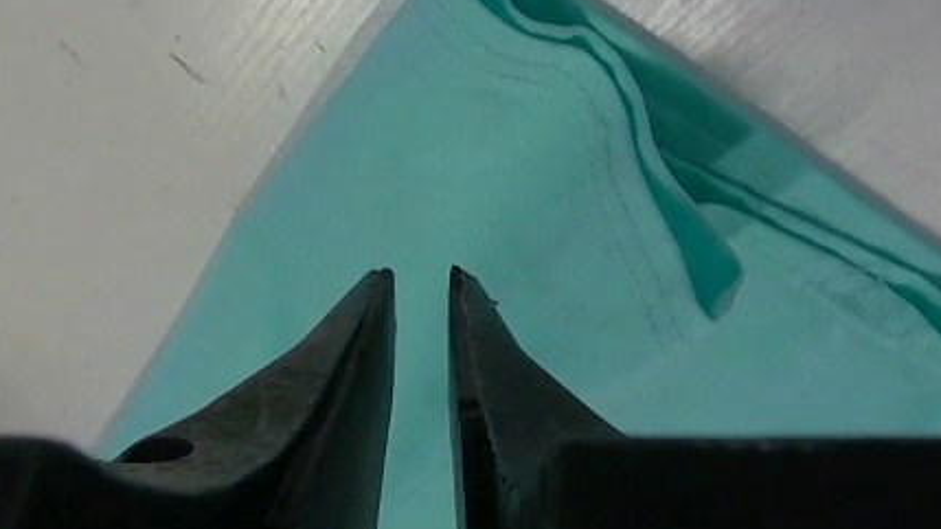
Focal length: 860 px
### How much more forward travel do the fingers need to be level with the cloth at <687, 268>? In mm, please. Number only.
22

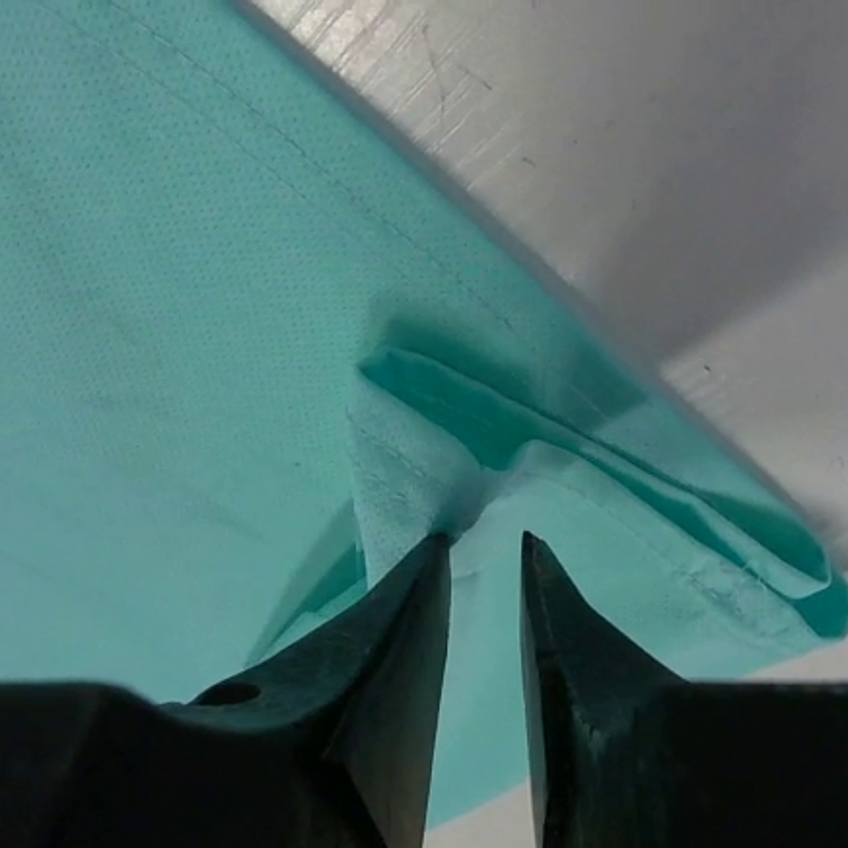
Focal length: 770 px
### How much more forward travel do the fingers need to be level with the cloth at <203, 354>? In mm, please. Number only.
35

